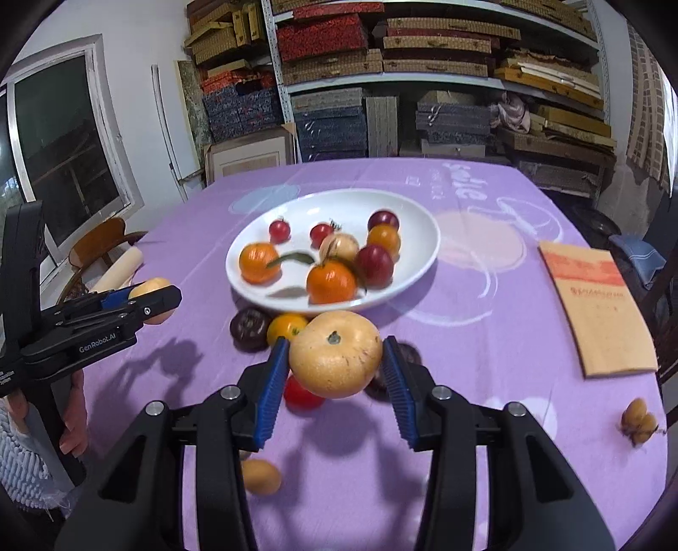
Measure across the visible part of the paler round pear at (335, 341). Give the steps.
Physical size ≈ 4.1 cm
Edge pixels: (335, 310), (335, 399)
Apparent size = 399 - 310 = 89 px
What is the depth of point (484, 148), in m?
1.070
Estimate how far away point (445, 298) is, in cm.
24.8
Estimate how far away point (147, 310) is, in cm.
15.2
